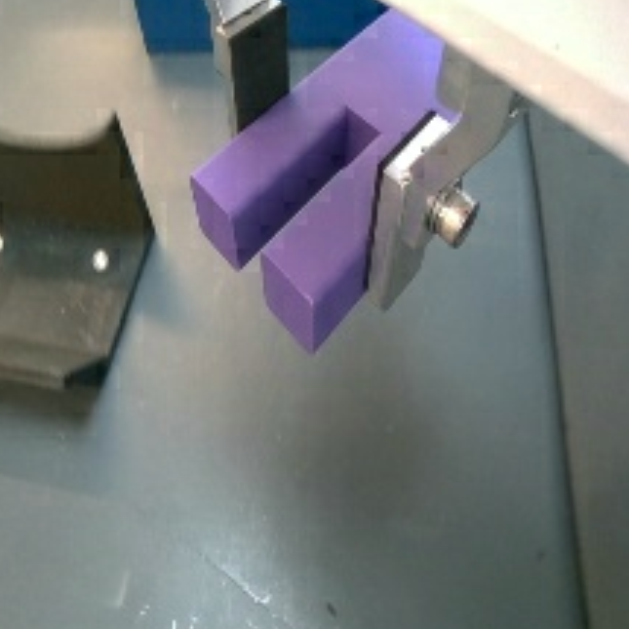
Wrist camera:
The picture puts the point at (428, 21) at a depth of seven centimetres.
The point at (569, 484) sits twenty-three centimetres from the camera.
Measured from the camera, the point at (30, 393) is twenty-six centimetres away.
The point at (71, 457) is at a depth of twenty-four centimetres.
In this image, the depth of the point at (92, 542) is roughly twenty-two centimetres.
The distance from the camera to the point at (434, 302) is twenty-eight centimetres.
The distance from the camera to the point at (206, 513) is twenty-three centimetres.
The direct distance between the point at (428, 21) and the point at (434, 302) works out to twenty-two centimetres.
